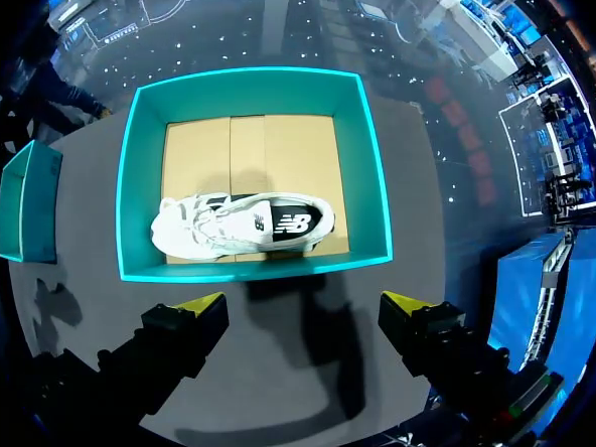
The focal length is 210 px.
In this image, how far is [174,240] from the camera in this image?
28.5 centimetres

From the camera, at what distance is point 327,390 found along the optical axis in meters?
0.373

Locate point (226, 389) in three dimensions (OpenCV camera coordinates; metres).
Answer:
(-0.158, 0.358, 0.339)

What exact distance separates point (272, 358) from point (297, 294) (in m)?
0.149

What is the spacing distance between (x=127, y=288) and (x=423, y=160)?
74.3cm

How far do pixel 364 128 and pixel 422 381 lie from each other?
66.7cm

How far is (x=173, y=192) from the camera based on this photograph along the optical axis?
35.1 centimetres

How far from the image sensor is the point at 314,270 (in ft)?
0.813

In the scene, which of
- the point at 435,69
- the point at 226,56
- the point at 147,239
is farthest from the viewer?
the point at 435,69

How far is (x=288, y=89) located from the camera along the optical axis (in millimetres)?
310

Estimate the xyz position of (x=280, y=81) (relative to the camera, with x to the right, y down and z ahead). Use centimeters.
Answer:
(-3.0, -22.7, 28.6)

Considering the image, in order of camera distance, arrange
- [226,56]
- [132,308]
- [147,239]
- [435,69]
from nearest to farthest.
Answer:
[147,239] → [132,308] → [226,56] → [435,69]

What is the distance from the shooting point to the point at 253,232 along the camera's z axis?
273mm

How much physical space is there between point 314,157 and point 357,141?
0.105 m

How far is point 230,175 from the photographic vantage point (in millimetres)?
371

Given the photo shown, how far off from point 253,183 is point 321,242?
165 mm

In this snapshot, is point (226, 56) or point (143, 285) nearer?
point (143, 285)

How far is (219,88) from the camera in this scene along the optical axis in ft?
0.923

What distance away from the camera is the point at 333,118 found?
0.404 meters

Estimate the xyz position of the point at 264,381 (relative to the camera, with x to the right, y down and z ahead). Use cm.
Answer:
(-7.3, 33.0, 35.5)

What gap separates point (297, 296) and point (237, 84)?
38.4 centimetres

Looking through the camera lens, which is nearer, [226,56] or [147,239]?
[147,239]
